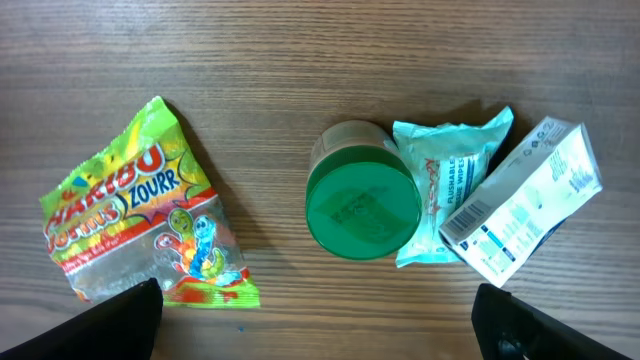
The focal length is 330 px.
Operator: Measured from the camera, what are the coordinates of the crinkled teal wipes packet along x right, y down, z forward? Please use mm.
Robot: (89, -19, 220)
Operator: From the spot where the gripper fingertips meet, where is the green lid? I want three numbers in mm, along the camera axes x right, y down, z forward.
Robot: (26, -26, 86)
